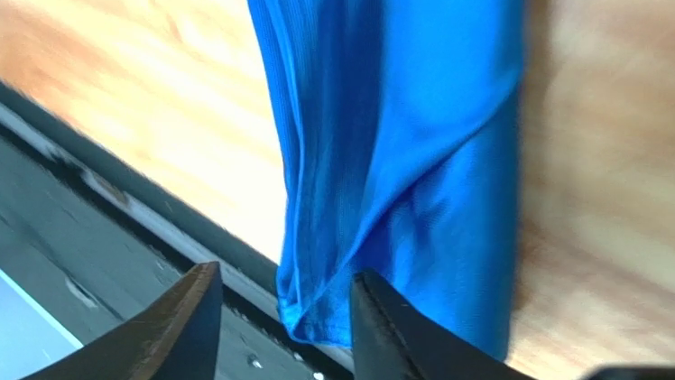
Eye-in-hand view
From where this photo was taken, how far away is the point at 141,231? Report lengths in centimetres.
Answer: 28 centimetres
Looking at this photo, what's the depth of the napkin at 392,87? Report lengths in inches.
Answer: 6 inches
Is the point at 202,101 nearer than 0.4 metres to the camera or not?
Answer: yes
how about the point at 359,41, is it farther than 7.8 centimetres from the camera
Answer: yes
